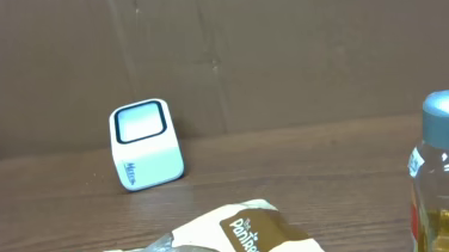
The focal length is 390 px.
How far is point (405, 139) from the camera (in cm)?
51.7
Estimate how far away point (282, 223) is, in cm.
35.6
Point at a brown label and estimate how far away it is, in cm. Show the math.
Position in the image: (257, 229)
Endpoints: (233, 247), (283, 219)
Span in pixels = sqrt((283 - 233)**2 + (247 - 219)**2) = 57 px
Physical span ~ 5.4 cm
Distance from the camera = focal length * physical span / span in pixels = 390 * 5.4 / 57 = 36.9 cm
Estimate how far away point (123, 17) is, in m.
0.603
